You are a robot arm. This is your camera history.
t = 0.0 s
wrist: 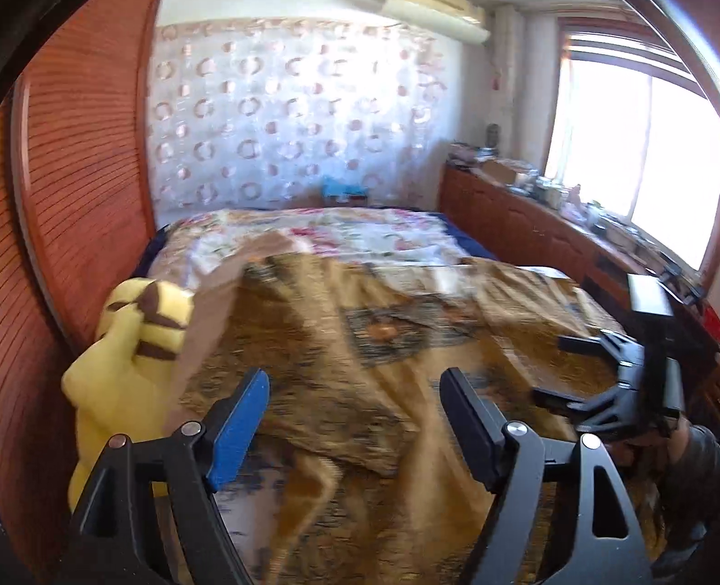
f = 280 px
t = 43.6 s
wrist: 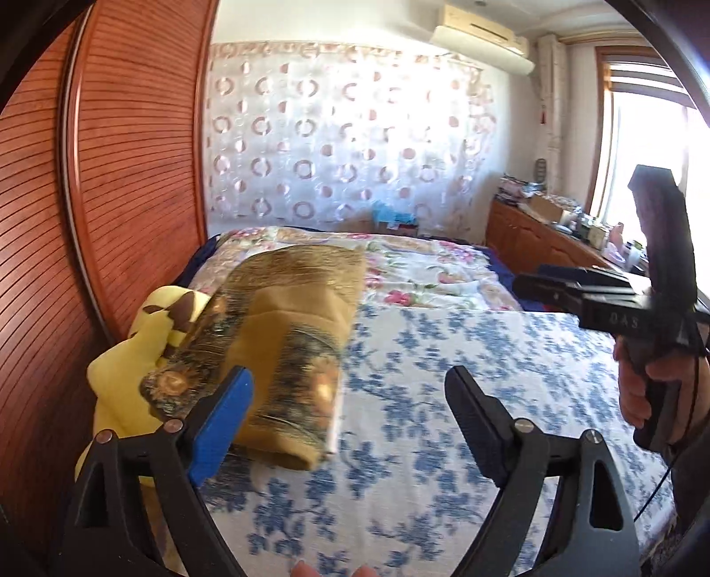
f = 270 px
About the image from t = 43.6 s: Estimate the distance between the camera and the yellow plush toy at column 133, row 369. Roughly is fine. 28 cm
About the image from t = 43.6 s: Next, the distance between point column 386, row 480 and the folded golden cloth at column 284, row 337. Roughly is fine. 15 cm
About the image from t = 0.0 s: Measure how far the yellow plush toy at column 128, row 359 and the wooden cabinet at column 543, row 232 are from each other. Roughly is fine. 180 cm
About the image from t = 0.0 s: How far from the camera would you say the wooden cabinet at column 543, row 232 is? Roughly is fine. 135 cm
